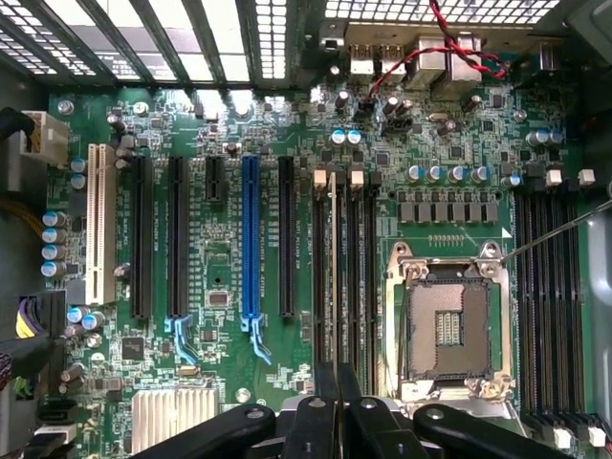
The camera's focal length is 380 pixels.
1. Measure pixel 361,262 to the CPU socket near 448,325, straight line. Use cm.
It's about 6.4cm.
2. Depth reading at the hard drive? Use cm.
This photo doesn't show any hard drive.
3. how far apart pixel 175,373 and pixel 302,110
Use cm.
My estimate is 17.0cm.
